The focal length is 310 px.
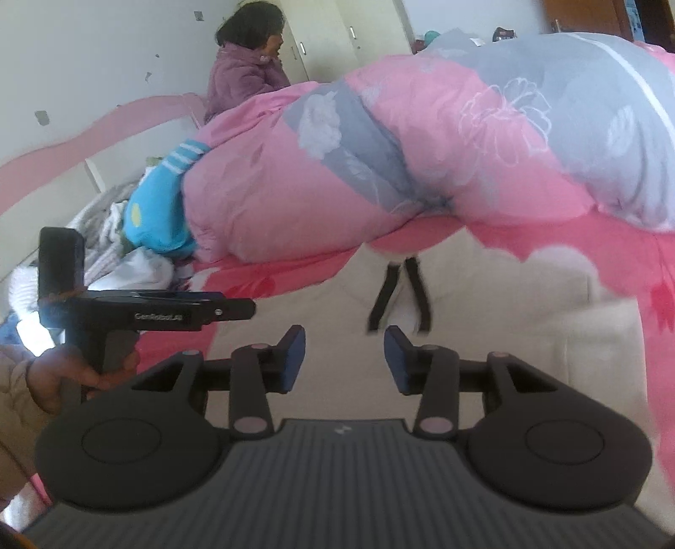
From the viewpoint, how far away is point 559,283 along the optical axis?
0.282 meters

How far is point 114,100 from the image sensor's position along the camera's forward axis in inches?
41.11

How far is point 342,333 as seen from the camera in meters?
0.336

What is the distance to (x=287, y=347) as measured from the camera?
97 millimetres

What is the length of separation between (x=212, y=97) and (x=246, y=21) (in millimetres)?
305

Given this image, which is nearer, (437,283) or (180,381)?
(180,381)

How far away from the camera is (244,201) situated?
0.505 metres

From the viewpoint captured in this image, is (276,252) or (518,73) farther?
(276,252)

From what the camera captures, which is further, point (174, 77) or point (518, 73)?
point (174, 77)

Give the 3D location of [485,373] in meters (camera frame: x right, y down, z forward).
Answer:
(0.041, 0.032, 0.080)

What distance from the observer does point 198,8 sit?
1414 mm

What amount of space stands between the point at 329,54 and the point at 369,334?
2.049m

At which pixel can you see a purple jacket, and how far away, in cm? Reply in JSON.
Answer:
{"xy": [244, 76], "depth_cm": 85.4}

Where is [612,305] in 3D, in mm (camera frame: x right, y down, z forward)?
(260, 42, 222)

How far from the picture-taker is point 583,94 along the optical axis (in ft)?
0.782

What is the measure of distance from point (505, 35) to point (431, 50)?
181.5 centimetres

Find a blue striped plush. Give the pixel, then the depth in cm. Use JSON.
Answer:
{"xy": [165, 202], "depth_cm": 57.8}

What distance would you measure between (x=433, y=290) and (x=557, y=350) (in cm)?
15.4

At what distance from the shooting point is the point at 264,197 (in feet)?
1.620
